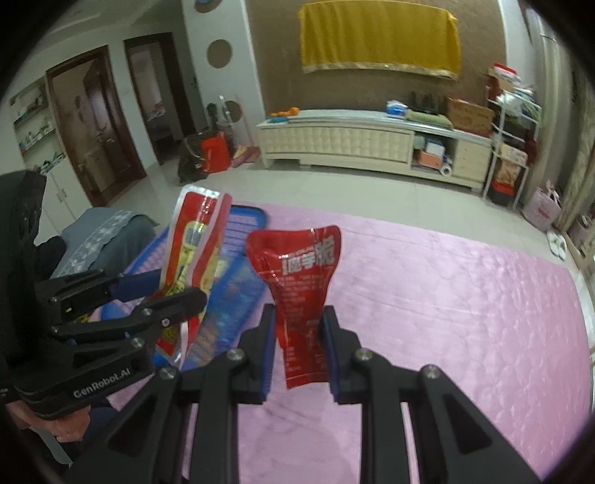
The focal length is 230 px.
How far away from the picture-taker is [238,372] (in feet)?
0.232

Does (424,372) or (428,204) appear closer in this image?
(424,372)

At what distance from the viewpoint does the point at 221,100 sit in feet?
5.312

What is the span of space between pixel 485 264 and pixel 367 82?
1552mm

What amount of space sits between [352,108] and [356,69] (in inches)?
12.91

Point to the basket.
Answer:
(238, 257)

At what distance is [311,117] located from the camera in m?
1.308

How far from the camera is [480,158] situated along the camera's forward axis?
1.010 m

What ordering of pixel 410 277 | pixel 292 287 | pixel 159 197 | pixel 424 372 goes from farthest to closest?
pixel 159 197, pixel 410 277, pixel 292 287, pixel 424 372

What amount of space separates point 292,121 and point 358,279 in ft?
4.501

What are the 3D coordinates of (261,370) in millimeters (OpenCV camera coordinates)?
(-13, 41, 72)

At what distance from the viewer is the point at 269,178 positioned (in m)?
1.567

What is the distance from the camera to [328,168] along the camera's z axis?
1.557 m

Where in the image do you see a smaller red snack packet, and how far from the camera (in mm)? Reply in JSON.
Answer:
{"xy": [301, 283], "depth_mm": 118}

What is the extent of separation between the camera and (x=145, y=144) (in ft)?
6.997

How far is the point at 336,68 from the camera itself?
3.842 feet

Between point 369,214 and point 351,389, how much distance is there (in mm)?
1166

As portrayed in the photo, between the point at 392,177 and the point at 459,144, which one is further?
the point at 392,177

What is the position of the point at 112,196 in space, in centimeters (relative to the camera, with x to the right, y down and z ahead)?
(-239.4, -72.5, 212.6)

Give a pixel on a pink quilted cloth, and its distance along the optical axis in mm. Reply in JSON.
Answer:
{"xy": [446, 298], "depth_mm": 307}
